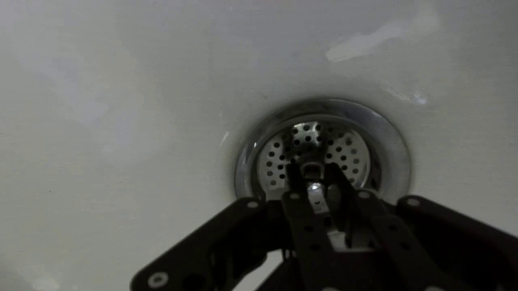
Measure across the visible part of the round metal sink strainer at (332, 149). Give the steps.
True size ≈ 10.1 cm
Edge pixels: (243, 147), (407, 152)
Size in pixels = √((407 − 243)² + (152 − 147)²) = 164 px
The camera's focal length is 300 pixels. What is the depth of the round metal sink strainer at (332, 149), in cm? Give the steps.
Depth = focal length × true size / size in pixels = 300 × 10.1 / 164 = 18.5 cm
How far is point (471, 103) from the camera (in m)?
0.170
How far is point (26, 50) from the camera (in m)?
0.162
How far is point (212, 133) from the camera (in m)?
0.180
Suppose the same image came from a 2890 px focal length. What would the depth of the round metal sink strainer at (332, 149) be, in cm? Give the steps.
Depth = focal length × true size / size in pixels = 2890 × 10.1 / 164 = 178.0 cm
